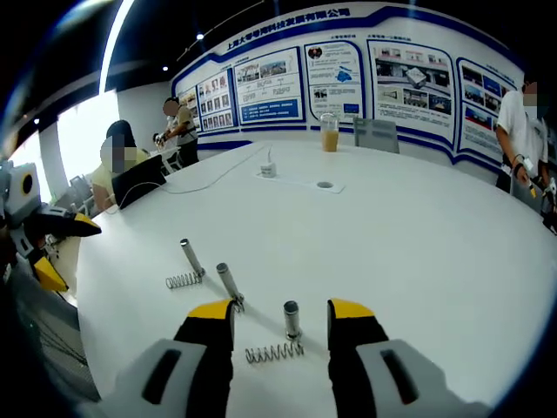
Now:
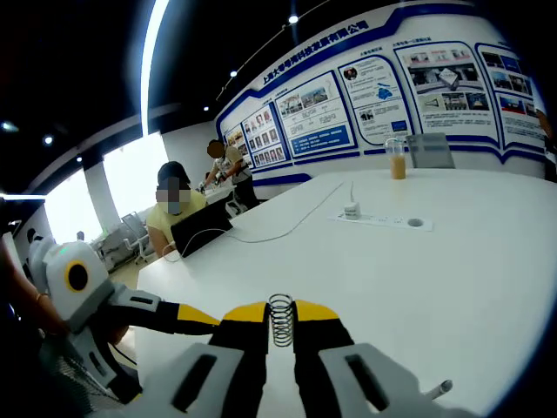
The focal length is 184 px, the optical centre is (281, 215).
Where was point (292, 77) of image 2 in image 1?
[257, 47]
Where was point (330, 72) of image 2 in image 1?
[295, 48]
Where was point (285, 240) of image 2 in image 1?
[205, 192]
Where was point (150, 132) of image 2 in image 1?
[106, 90]
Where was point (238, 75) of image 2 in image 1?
[204, 38]
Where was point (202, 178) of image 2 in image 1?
[149, 138]
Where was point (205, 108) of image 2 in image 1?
[164, 68]
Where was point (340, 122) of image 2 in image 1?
[293, 96]
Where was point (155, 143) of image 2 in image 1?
[109, 101]
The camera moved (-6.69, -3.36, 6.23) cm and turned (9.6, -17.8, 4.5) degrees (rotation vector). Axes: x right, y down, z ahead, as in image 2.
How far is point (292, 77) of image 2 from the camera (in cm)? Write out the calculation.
Match in image 1: (257, 47)
Lens distortion: too large to triangulate
Estimated depth ≈ 212.9 cm
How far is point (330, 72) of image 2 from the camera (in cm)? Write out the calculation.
Match in image 1: (295, 48)
Lens distortion: too large to triangulate
Estimated depth ≈ 172.4 cm
